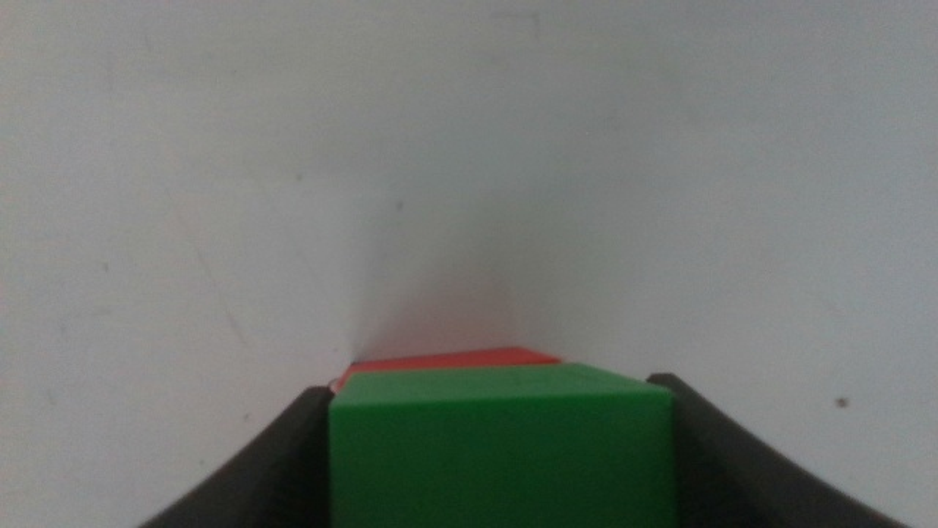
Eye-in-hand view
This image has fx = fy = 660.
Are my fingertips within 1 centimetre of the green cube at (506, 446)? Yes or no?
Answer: no
